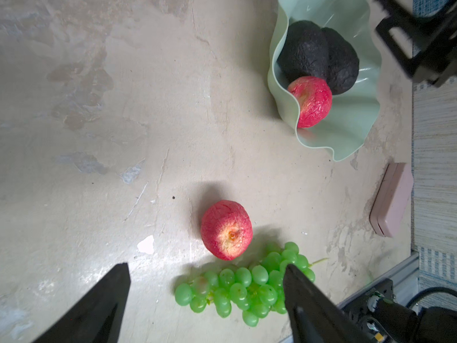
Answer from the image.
For the red apple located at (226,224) to reach the fruit bowl located at (340,133), which vertical direction in the image does it need to move? Answer in JSON.
Answer: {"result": "up"}
Which side should the gripper move toward to increase its distance from the dark avocado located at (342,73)? Answer in JSON.
Answer: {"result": "left"}
The fruit bowl located at (340,133) right or left of gripper? Answer in JSON.
Answer: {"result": "right"}
in this photo, which way does the red apple have to slide to end up at the dark avocado: right or left? Answer in JSON.
Answer: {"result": "right"}
If the robot picked up the red apple, which way would it have to carry it in the image to reach the dark avocado, down or up? Answer in JSON.
Answer: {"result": "up"}
